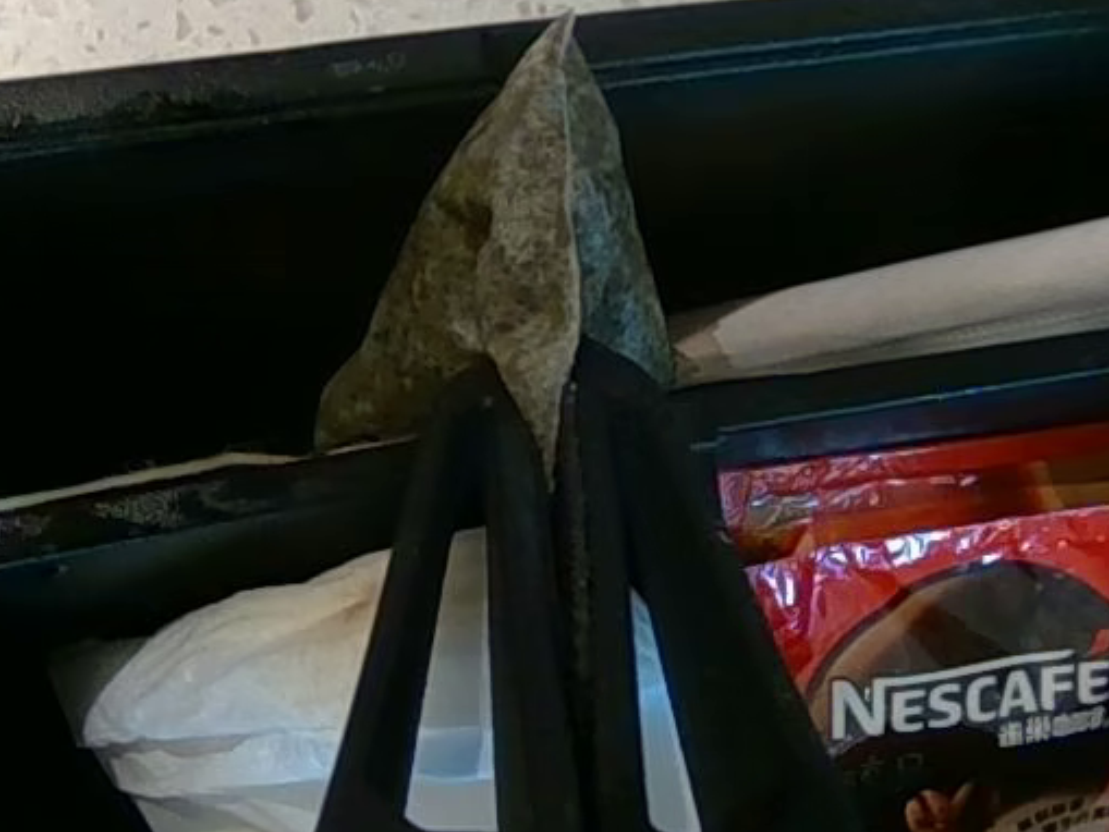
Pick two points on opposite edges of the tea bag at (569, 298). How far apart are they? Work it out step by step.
True span ≈ 2.8 cm
Opposite edges: (418, 218), (672, 352)
Span in the image = √((672 − 418)² + (352 − 218)²) = 287 px
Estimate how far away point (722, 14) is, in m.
0.14
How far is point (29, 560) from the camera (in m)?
0.12
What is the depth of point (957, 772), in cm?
17.5
